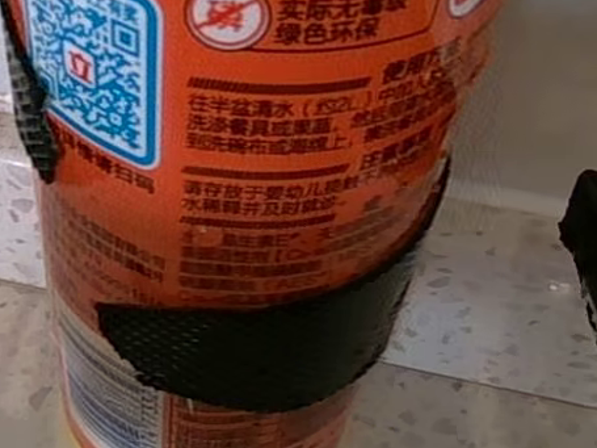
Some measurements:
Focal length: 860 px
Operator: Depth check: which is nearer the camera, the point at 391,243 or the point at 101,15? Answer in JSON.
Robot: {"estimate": "point at 101,15"}
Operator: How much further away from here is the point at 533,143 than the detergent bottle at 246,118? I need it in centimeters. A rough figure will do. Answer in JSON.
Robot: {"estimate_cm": 9}
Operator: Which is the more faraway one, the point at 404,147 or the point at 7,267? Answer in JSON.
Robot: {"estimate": "point at 7,267"}
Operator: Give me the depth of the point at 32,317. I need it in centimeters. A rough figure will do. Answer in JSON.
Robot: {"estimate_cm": 19}
